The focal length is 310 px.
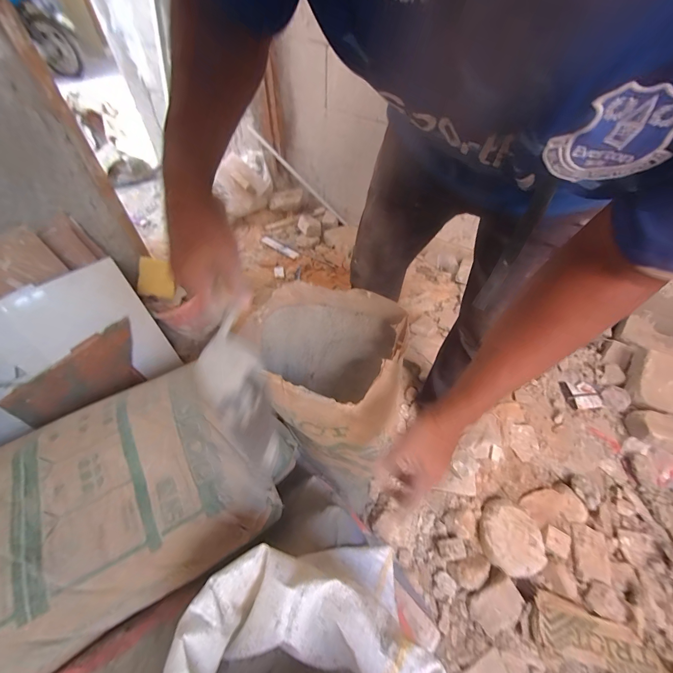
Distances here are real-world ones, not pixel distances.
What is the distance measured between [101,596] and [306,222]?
1421mm

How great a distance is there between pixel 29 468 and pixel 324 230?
4.231ft

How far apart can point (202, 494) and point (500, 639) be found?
2.340 feet

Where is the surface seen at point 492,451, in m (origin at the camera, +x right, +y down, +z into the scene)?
(0.452, 0.334, 0.905)

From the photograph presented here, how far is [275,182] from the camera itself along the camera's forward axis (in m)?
1.515

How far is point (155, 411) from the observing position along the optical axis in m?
0.566

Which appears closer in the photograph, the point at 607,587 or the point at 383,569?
the point at 383,569

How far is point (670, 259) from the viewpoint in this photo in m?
0.237

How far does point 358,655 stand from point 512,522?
62.9cm

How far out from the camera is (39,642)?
398mm

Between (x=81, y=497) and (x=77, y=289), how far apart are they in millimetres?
535

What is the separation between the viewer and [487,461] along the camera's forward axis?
2.980 feet

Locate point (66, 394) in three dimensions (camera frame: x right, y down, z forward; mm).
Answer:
(-671, 144, 779)

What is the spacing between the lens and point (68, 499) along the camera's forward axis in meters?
0.494

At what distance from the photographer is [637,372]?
1.036 metres

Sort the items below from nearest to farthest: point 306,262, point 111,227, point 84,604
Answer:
point 84,604 → point 111,227 → point 306,262

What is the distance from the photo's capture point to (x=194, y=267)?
298 mm

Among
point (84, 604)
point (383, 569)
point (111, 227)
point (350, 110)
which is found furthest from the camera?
point (350, 110)

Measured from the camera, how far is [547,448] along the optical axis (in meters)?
0.932

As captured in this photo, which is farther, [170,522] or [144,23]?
[144,23]

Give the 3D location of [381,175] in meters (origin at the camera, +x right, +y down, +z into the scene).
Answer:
(0.086, -0.307, 0.597)

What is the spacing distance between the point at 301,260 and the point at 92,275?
799 millimetres

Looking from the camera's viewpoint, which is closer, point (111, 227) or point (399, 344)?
point (399, 344)
